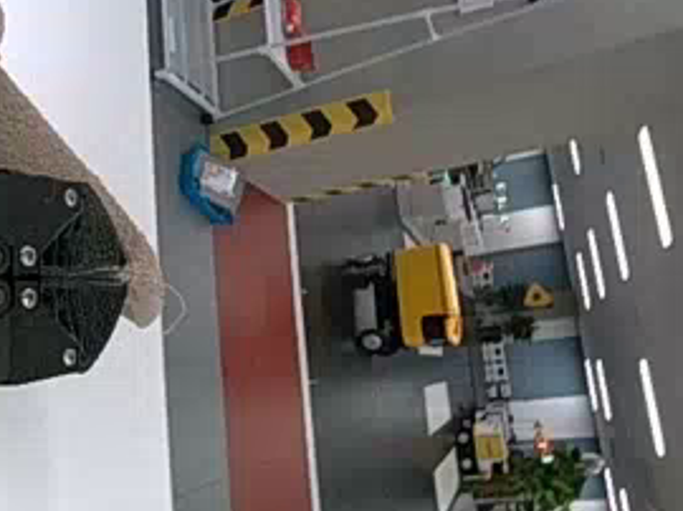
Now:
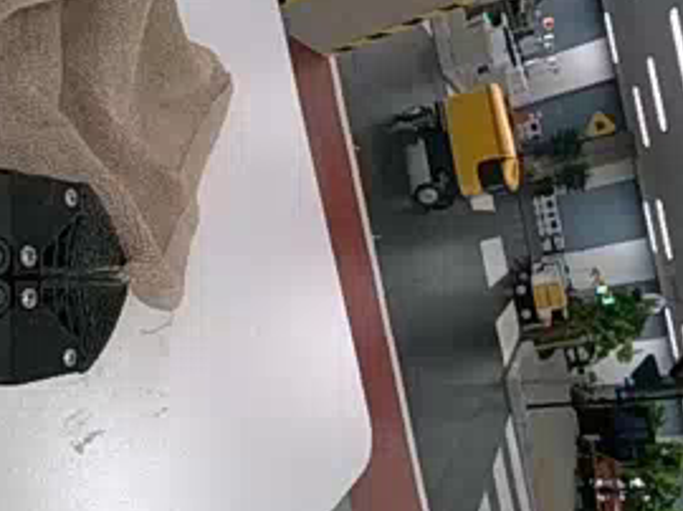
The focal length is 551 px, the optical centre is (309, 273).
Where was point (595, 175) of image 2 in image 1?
[541, 329]
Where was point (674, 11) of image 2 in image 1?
[609, 193]
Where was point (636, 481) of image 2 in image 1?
out of view
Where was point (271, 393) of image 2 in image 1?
out of view
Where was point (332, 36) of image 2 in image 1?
[290, 188]
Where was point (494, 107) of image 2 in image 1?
[441, 265]
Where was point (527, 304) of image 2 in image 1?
[468, 454]
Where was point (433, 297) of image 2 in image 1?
[368, 445]
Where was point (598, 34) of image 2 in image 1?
[547, 201]
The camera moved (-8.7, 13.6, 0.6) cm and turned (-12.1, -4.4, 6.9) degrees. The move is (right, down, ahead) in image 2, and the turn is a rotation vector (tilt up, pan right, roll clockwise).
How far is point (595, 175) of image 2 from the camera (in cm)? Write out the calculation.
In image 1: (541, 329)
Lens distortion: small
With the camera's turn undone = (541, 329) rotated by (12.1, 4.4, -6.9) degrees = (592, 180)
Shift in y = 180 - 175 = 5 px, too small to triangulate
Estimated depth ~ 1347.8 cm
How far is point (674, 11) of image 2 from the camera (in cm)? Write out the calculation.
In image 1: (609, 193)
Lens distortion: small
With the camera's turn undone = (609, 193) rotated by (12.1, 4.4, -6.9) degrees = (668, 18)
Shift in y = 18 - 11 = 7 px, too small to triangulate
Estimated depth ~ 707.6 cm
